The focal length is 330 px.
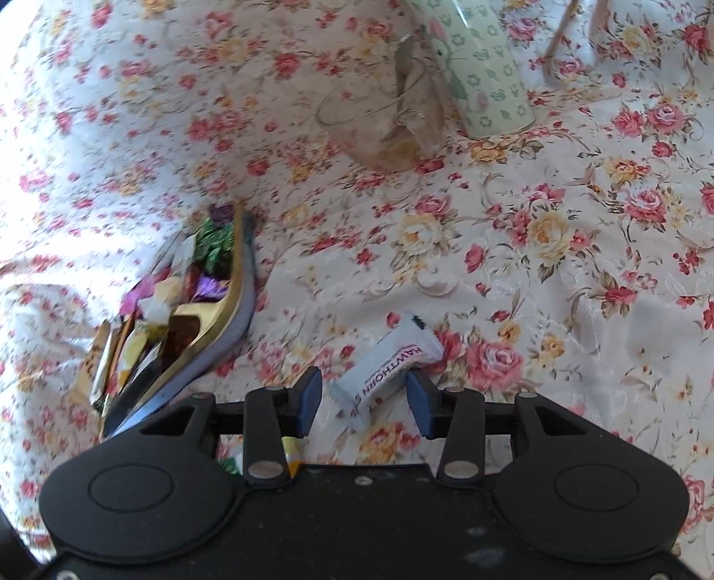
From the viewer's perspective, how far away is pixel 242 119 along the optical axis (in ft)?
0.95

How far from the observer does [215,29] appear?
0.605 ft

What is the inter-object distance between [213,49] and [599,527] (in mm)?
339

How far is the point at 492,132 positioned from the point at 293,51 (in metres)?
0.19

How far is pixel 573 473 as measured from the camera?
0.05 meters

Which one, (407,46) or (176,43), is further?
(176,43)

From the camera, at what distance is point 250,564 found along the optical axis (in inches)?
1.32

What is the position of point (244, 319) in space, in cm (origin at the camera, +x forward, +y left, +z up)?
(24.7, 9.5, -2.1)

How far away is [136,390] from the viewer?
22.4 cm

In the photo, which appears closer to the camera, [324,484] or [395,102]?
[324,484]

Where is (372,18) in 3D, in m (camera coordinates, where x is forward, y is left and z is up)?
(0.230, -0.006, 0.252)

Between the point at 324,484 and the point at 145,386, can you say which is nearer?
the point at 324,484

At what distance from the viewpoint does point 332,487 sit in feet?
0.17

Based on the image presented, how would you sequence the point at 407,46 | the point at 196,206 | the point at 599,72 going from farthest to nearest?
the point at 196,206
the point at 599,72
the point at 407,46

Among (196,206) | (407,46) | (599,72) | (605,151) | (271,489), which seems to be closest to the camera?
(271,489)

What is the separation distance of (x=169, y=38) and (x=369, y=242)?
240 millimetres

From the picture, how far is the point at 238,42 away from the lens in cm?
20.8

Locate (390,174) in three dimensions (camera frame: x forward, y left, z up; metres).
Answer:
(0.273, -0.021, 0.101)

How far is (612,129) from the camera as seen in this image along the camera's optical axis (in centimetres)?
17.1

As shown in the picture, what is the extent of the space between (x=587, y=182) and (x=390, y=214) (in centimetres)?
14.2

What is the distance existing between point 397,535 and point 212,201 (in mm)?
417

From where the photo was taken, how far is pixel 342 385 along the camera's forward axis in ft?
0.58

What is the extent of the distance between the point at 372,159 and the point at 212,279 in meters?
0.17
